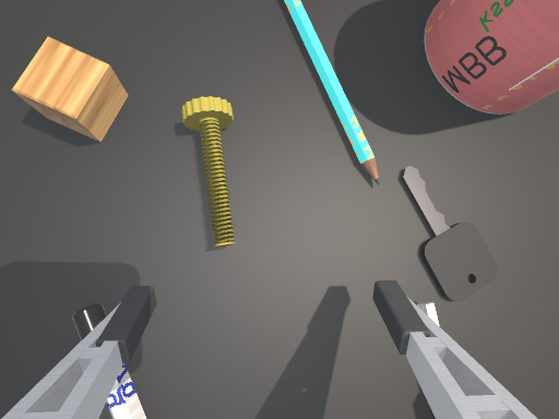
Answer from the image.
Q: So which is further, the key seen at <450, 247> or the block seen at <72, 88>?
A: the key
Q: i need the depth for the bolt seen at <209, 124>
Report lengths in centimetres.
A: 12.3 centimetres
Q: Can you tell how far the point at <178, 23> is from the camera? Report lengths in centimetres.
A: 14.2 centimetres
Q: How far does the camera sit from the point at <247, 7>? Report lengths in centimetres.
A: 14.9 centimetres
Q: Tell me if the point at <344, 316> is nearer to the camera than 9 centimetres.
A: nope
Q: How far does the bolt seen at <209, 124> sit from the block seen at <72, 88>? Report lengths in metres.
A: 0.046 metres
